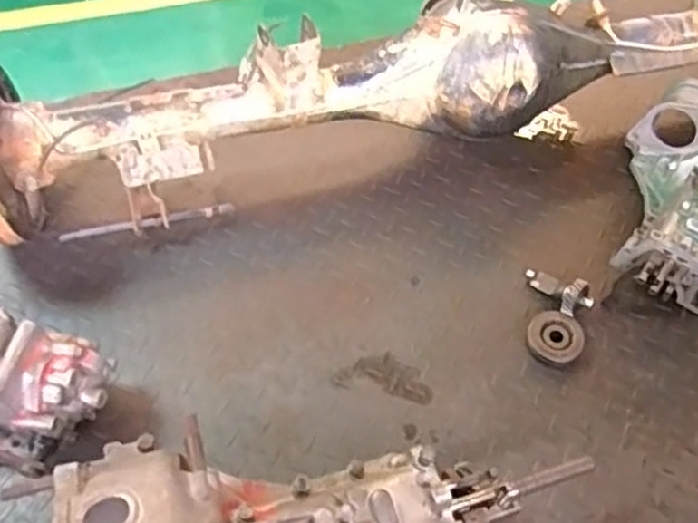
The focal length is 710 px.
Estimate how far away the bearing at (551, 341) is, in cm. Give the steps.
Opposite edges: (525, 338), (585, 338)
Physical span ≈ 7.7 cm
Apparent span = 585 - 525 = 60 px
Distance from the camera = focal length · physical span / apparent span = 710 · 7.7 / 60 = 91.1 cm
